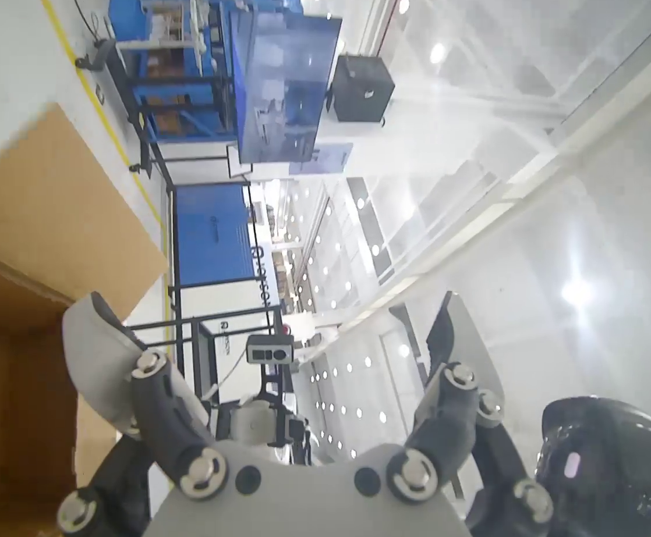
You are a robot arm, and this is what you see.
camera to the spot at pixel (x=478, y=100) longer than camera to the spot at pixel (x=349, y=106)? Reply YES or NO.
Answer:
YES
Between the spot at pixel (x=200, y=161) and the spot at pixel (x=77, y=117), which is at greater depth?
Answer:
the spot at pixel (x=200, y=161)
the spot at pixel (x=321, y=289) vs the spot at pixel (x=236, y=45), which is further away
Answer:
the spot at pixel (x=321, y=289)
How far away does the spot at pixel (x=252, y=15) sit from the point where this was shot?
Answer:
1.88 m
